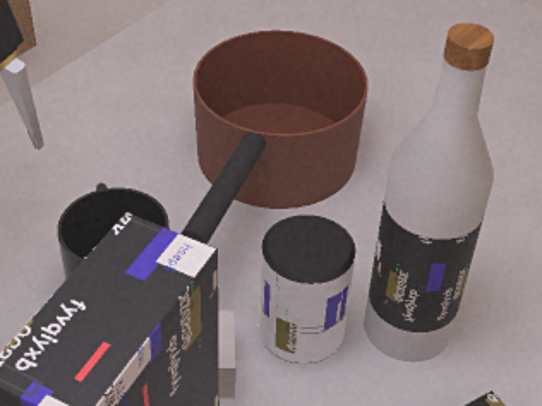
(1) If you stretched a string from the bottle at <433, 209> straight to the pot at <275, 101>, how long would it be? A rough figure will do.
Solution: 40 cm
(2) If you stretched a string from pixel <165, 293> straight to pixel <102, 127>, how long would it be? A rough figure will do.
Solution: 49 cm
(3) If you stretched a string from pixel <438, 240> straight to pixel <40, 334>, how long would it be? A rough figure will do.
Solution: 31 cm
(4) If you stretched a string from pixel <215, 127> straight to pixel <84, 242>, how long would it be? A rough figure will do.
Solution: 16 cm
(5) What's the depth of the bottle at <433, 209> in this frame? A rough figure will do.
Solution: 67 cm
(6) What is the depth value of the pot at <275, 101>? A rough figure will do.
Solution: 104 cm
(7) Is pixel <438, 240> less than 100 cm out from the lens? Yes or no?
Solution: Yes
(8) depth of pixel <40, 334>
A rough figure will do.
Solution: 53 cm
